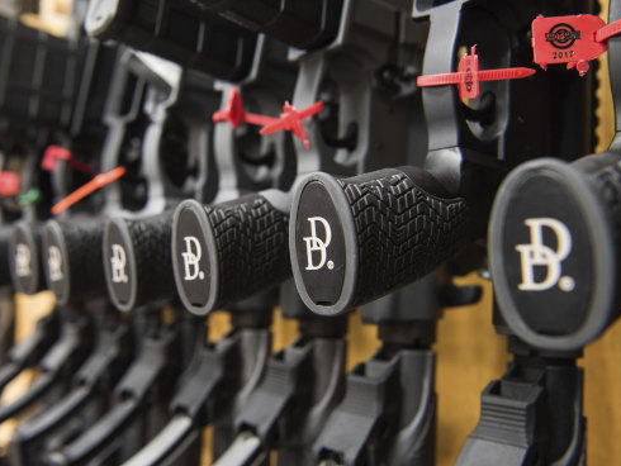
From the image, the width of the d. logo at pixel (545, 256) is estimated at 1.6 cm.
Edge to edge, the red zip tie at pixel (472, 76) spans 2.0 cm.
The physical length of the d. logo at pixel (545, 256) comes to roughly 2.4 cm.
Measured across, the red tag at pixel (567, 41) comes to 2.8 cm.
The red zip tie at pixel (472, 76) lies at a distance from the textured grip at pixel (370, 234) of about 8.8 cm.
